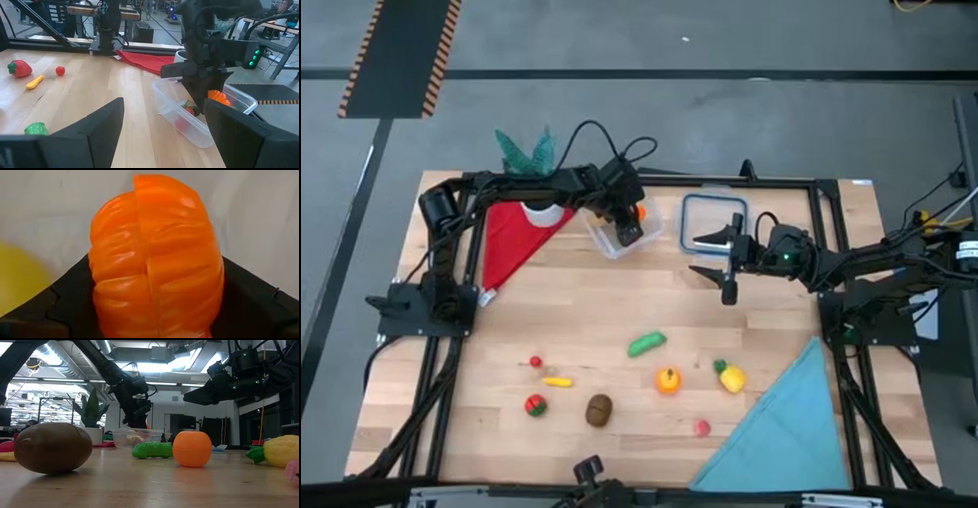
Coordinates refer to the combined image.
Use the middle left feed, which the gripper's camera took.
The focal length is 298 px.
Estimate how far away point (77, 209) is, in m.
0.160
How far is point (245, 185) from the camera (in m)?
0.170
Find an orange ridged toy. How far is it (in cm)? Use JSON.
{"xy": [158, 273], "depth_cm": 7.2}
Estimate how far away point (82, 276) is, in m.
0.081
